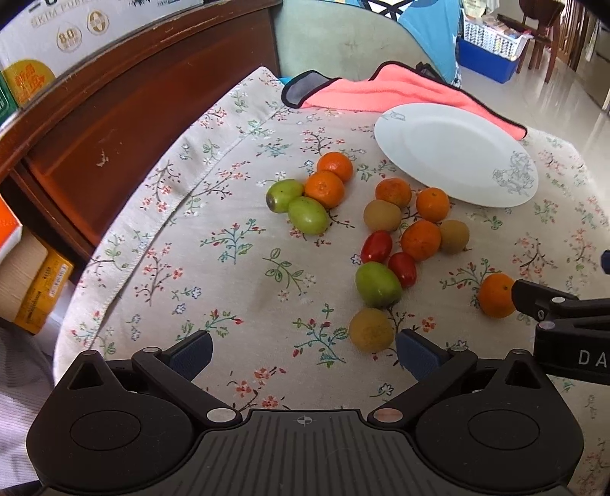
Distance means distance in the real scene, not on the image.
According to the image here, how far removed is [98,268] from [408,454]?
0.280 metres

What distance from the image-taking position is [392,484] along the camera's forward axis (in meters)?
0.039

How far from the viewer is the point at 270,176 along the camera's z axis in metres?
0.280

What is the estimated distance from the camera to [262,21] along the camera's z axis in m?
0.339

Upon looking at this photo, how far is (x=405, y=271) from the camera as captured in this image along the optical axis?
19.5 cm

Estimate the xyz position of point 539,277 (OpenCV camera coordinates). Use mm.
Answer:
(211, 12, 192)

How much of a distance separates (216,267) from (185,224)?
2.73 inches

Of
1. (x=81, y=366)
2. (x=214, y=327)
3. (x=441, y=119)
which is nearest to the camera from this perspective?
(x=81, y=366)

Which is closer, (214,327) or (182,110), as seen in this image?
(214,327)

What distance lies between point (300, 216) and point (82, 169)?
218mm

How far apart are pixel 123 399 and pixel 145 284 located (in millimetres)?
197

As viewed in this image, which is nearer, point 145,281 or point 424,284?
point 424,284

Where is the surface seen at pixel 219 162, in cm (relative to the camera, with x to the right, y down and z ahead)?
(-10.2, -12.0, 31.0)

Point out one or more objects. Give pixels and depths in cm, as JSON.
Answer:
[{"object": "floral tablecloth", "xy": [236, 244], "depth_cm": 23.8}, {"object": "white plate", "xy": [454, 153], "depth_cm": 28.0}, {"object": "green fruit", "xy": [378, 284], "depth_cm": 18.4}, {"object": "dark wooden headboard", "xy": [113, 114], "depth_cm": 20.6}, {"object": "brown kiwi", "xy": [371, 330], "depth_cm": 16.9}, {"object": "lone orange", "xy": [498, 295], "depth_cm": 16.8}]

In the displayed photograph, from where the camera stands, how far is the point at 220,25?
0.269 m

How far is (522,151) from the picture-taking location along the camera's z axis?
0.264m

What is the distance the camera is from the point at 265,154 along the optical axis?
0.994 ft

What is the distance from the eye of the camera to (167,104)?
0.264 metres
